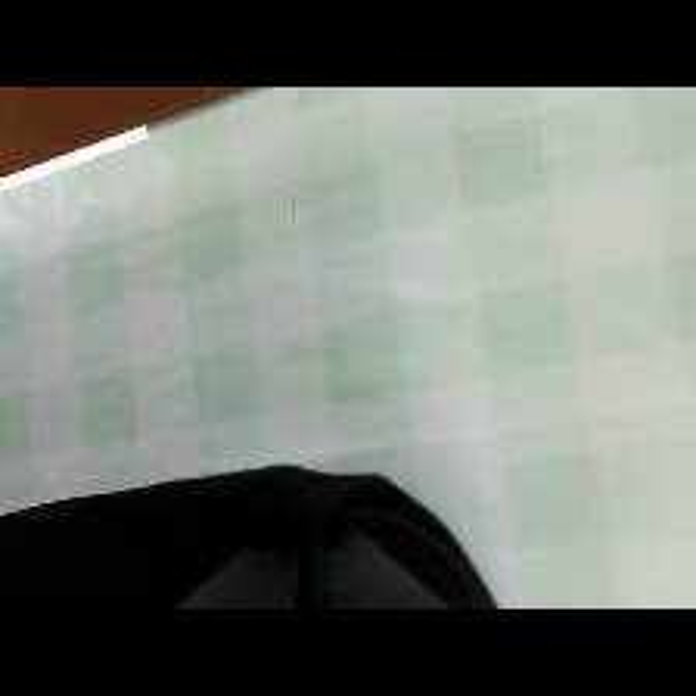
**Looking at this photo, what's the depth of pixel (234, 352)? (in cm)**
37.4 cm

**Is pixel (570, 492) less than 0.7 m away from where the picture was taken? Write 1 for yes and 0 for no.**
1

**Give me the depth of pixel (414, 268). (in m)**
0.338 m

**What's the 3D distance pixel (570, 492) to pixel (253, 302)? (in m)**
0.178 m

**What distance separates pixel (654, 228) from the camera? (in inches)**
11.7 in

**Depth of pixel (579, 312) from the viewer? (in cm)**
30.9 cm

